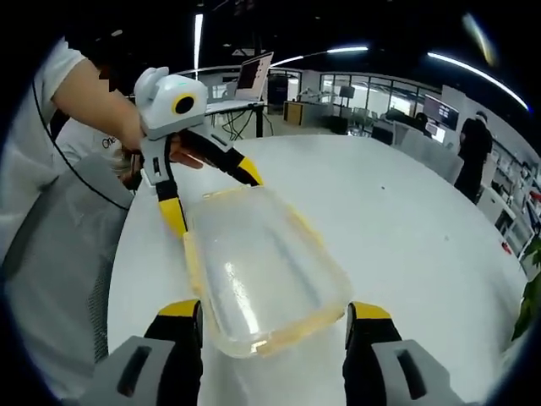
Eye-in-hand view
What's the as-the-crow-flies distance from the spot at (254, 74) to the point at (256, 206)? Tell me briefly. 30.1 in or so.
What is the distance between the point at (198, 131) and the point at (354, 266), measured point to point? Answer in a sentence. My estimate is 10.7 in.
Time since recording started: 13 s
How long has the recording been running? The recording has been running for 13 seconds.
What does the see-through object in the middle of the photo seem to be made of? Plastic
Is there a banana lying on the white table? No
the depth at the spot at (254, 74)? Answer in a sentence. It's 24.4 in away.
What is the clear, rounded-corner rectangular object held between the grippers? A shallow see-through container or lid
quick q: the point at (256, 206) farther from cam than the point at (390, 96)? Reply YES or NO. NO
